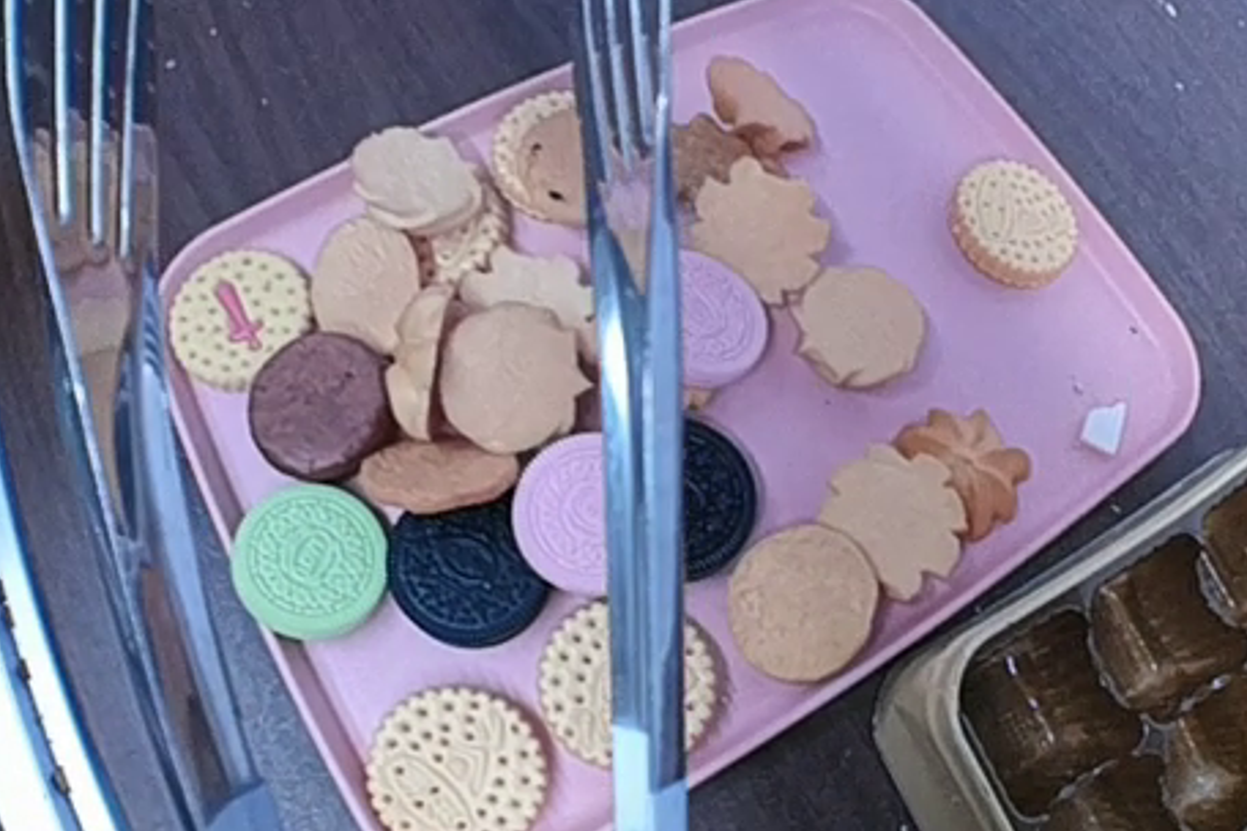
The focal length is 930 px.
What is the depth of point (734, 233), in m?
0.283
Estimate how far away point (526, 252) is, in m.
0.291
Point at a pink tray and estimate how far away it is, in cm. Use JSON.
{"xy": [903, 110], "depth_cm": 32.8}
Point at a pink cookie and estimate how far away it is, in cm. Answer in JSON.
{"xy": [556, 507], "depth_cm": 24.3}
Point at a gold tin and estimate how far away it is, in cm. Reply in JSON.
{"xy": [1207, 774], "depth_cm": 20.8}
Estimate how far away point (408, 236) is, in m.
0.272
